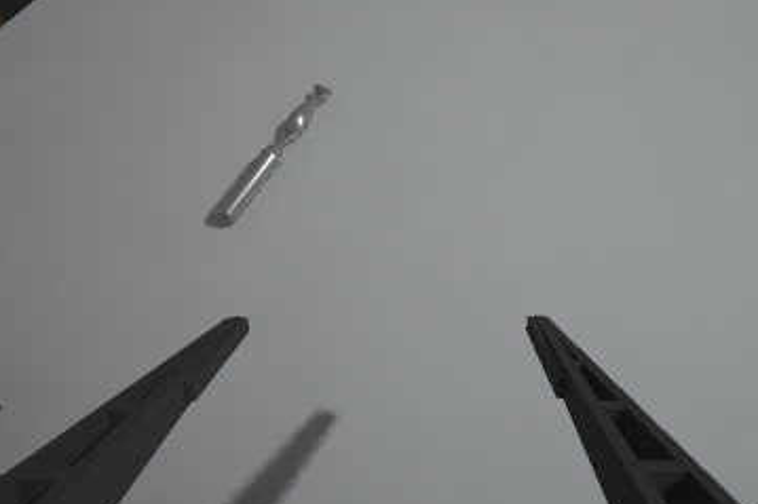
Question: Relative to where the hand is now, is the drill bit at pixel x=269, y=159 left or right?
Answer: left

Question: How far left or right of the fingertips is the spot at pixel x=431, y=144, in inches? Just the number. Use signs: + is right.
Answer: +0.6

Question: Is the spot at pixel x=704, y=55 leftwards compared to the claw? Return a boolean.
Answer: False

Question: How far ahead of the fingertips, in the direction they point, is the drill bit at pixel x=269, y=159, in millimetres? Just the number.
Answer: 121

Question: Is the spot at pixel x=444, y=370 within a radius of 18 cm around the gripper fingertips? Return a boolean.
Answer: True

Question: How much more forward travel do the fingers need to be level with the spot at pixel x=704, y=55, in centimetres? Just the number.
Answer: 15.6

